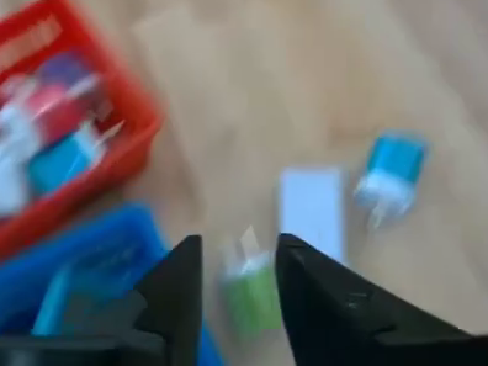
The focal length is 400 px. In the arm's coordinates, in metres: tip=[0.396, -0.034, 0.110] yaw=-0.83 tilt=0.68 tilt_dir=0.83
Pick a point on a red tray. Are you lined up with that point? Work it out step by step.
Red tray: at (44, 30)
Where the gripper would land, going straight down: (239, 279)
Gap right in the image ≈ -0.113 m
Gap up in the image ≈ 0.145 m
Image right, in the arm's axes = (cos(yaw), sin(yaw)) = (cos(-0.83), sin(-0.83)) = (0.675, -0.738)
Image up, in the arm's axes = (-sin(yaw), cos(yaw)) = (0.738, 0.675)
Move = gap right * image right + gap up * image up = -0.113 * (0.675, -0.738) + 0.145 * (0.738, 0.675) = (0.031, 0.181) m
New position = tip + move = (0.396, -0.034) + (0.031, 0.181) = (0.427, 0.147) m
Distance to move = sqrt(0.031^2 + 0.181^2) = 0.184 m
Lined up (within 0.02 m)? 0.184 >= 0.02, so no
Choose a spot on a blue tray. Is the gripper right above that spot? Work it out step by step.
Blue tray: at (112, 245)
Where the gripper would land, going straight down: (239, 279)
Gap right in the image ≈ -0.061 m
Gap up in the image ≈ 0.015 m
Image right, in the arm's axes = (cos(yaw), sin(yaw)) = (cos(-0.83), sin(-0.83)) = (0.675, -0.738)
Image up, in the arm's axes = (-sin(yaw), cos(yaw)) = (0.738, 0.675)
Move = gap right * image right + gap up * image up = -0.061 * (0.675, -0.738) + 0.015 * (0.738, 0.675) = (-0.030, 0.055) m
New position = tip + move = (0.396, -0.034) + (-0.030, 0.055) = (0.366, 0.021) m
Distance to move = sqrt((-0.030)^2 + 0.055^2) = 0.063 m
Lined up (within 0.02 m)? 0.063 >= 0.02, so no
